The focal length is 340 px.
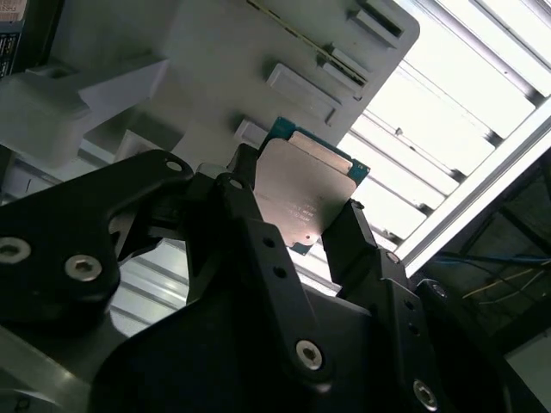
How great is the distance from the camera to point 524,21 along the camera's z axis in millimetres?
235

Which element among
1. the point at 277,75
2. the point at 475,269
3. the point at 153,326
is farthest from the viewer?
the point at 475,269

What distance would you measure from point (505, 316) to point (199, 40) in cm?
174.3

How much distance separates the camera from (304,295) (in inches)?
2.93

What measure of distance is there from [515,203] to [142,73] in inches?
53.27

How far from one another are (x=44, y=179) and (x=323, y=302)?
30.6cm

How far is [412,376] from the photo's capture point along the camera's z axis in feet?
0.22

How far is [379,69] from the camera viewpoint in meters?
0.24

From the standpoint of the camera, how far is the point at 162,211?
3.99 inches

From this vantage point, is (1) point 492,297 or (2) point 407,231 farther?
(1) point 492,297

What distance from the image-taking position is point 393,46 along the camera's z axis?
0.715 feet

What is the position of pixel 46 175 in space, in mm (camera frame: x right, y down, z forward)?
(-200, -25, 296)

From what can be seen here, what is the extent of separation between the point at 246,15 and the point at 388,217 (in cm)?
20.4

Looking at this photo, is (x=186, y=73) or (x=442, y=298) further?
(x=186, y=73)

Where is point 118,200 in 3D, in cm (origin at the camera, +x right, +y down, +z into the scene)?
(-3.7, -0.1, 8.1)

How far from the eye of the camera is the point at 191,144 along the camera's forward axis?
0.28 metres

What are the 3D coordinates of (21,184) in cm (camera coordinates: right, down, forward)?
(-22.5, -1.8, 29.9)

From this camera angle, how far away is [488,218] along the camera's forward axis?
3.992ft

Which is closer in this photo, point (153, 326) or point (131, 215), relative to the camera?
point (153, 326)

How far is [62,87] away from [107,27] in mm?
129

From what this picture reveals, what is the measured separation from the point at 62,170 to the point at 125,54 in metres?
0.12

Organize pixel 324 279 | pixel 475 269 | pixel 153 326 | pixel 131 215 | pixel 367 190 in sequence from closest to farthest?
pixel 153 326
pixel 131 215
pixel 367 190
pixel 324 279
pixel 475 269

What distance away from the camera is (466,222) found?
30.9cm
